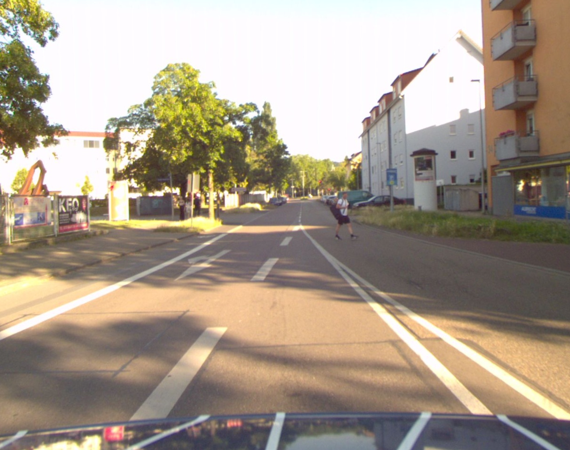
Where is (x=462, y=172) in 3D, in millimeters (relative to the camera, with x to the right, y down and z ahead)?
(19268, -5784, 46844)

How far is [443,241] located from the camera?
15085 millimetres

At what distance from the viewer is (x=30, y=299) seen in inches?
317

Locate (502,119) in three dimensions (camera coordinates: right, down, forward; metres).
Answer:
(12.64, -6.20, 24.85)

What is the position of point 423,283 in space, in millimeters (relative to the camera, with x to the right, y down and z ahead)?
(2606, 1094, 8279)

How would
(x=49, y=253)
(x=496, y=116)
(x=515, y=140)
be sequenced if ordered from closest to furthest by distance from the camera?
(x=49, y=253) → (x=515, y=140) → (x=496, y=116)

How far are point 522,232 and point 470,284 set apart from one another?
7.72 metres

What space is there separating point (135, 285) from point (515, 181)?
21624 millimetres

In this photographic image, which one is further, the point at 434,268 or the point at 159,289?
the point at 434,268

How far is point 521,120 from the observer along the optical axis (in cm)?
2315

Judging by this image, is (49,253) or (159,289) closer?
(159,289)

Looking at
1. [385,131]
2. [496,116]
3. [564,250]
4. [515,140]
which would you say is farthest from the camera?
[385,131]

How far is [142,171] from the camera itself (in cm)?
4279

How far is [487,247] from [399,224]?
642 centimetres

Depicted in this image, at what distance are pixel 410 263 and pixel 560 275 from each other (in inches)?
123

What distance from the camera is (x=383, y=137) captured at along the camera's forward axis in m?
61.0

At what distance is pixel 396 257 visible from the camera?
11.7m

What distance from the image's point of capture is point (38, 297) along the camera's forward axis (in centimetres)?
817

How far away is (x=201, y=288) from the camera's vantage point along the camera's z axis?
8.33m

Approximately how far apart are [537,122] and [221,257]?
17751 millimetres

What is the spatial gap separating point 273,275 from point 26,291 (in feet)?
16.5

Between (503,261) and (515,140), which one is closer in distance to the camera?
(503,261)

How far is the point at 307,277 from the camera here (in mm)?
9015
